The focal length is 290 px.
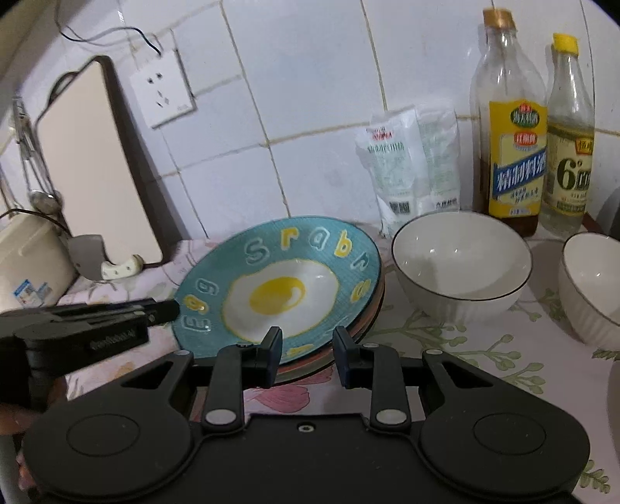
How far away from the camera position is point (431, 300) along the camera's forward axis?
18.6 cm

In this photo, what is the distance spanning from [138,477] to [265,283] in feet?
0.854

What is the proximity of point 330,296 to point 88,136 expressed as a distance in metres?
0.447

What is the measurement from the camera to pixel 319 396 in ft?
0.677

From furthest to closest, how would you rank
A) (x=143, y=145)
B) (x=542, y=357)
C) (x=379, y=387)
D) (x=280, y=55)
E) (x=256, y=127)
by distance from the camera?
(x=143, y=145) → (x=256, y=127) → (x=280, y=55) → (x=542, y=357) → (x=379, y=387)

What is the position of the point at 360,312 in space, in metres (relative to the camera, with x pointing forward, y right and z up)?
(0.201, 0.039, -0.030)

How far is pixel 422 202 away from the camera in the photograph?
0.959 ft

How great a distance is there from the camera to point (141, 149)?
1.212 ft

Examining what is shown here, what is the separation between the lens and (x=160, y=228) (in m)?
0.413

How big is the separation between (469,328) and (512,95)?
230 millimetres

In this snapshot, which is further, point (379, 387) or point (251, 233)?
point (251, 233)

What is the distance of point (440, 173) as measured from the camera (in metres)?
0.281

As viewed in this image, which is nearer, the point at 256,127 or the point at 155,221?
the point at 256,127

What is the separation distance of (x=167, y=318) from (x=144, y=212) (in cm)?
26.3

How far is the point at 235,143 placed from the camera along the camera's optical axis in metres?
0.348

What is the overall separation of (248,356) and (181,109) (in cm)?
35.7

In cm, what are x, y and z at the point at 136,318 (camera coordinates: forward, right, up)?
(15.0, -10.1, -2.9)

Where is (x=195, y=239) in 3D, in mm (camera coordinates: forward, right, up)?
(453, -181, 49)

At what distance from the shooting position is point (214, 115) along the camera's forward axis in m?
0.325

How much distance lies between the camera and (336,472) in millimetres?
43

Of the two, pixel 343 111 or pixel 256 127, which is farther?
pixel 256 127

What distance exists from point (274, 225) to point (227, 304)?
112mm

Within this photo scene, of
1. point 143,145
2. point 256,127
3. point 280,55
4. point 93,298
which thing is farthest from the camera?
point 93,298
